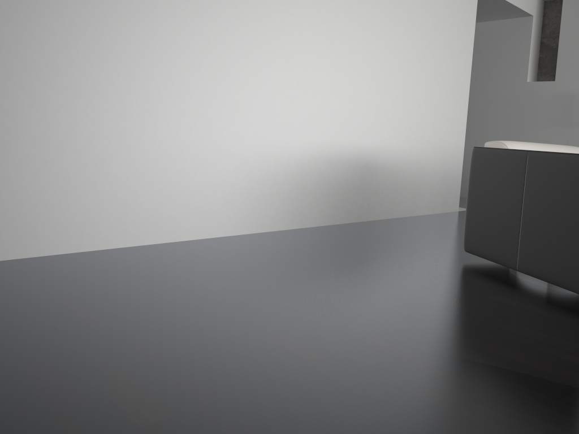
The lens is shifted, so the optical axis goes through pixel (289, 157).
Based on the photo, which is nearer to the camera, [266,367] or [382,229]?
[266,367]

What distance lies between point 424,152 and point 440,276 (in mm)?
2164

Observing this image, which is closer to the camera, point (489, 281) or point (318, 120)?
point (489, 281)

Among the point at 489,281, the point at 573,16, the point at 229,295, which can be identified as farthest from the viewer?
the point at 573,16

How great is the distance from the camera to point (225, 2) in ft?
9.51

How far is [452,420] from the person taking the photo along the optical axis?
1.19 m

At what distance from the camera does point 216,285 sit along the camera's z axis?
6.81 ft

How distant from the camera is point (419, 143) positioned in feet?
14.6

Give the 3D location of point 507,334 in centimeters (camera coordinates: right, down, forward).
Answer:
(77, 63, 176)

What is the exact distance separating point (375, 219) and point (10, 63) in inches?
113

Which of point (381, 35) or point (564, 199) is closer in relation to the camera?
point (564, 199)

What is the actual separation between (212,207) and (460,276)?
1426 millimetres

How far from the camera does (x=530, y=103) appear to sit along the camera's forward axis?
5.91m

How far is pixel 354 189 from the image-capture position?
152 inches

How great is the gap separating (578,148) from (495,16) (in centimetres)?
368

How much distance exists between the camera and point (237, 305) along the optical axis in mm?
1858

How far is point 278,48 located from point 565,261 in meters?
2.01

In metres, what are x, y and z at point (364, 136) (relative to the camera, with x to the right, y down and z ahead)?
(0.59, -0.16, 3.89)

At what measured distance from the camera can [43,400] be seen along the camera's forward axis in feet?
3.75

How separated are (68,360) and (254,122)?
6.48ft

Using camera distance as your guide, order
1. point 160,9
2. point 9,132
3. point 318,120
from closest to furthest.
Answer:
point 9,132 → point 160,9 → point 318,120

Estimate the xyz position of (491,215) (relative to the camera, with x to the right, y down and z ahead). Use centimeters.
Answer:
(109, 31, 268)

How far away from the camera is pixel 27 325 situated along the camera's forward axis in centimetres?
154
